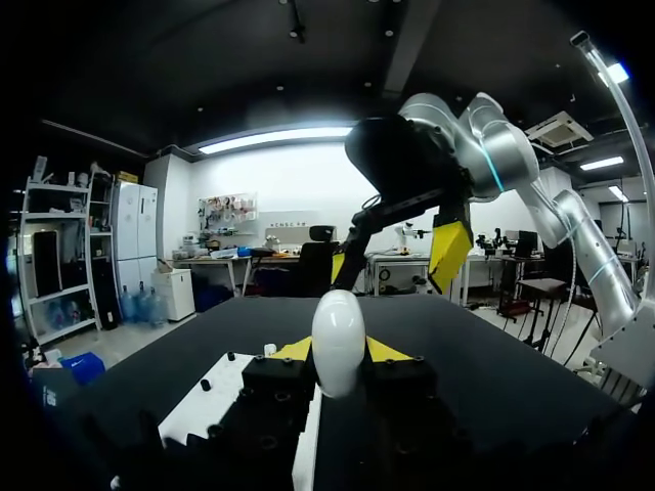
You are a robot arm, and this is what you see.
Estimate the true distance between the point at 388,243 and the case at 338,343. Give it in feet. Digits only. 9.8
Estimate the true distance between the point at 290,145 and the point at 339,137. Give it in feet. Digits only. 2.6
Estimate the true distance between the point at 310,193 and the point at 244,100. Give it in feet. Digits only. 6.2
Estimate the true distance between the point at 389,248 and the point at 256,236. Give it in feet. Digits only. 6.4
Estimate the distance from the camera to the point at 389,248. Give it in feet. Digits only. 9.9
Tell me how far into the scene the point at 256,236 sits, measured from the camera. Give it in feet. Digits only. 10.0
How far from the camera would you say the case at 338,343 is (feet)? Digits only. 0.3
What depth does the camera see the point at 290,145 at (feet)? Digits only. 10.0
